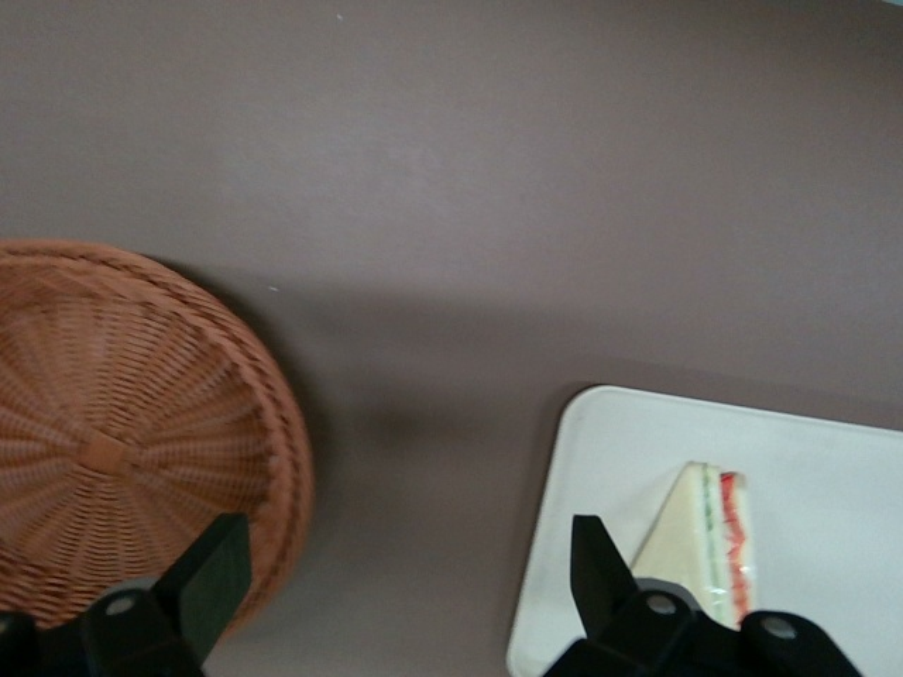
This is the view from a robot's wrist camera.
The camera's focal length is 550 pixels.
Taken left-right from the claw, the plastic-wrapped triangular white-bread sandwich is located 19.6 cm right.
The side of the gripper that the round reddish-brown basket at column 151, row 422 is on is the left.
Along the gripper's pointing direction, the round reddish-brown basket lies ahead of the fingertips by 21.4 cm.
The plastic-wrapped triangular white-bread sandwich lies ahead of the gripper tips, along the gripper axis, by 22.5 cm.
